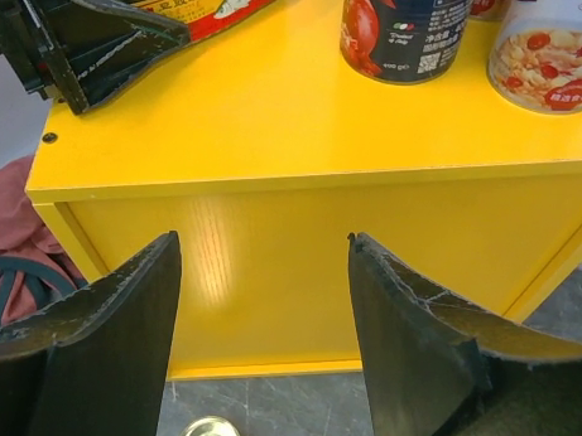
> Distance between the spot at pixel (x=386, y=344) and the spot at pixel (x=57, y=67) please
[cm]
about 22.5 centimeters
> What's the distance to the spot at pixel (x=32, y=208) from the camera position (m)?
about 0.564 meters
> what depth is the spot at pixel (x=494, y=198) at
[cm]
about 29.2 centimeters
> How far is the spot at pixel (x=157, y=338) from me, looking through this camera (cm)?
about 11.6 centimeters
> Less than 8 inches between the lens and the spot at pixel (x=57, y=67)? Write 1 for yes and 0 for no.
0
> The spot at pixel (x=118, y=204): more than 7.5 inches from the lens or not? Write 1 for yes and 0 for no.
1
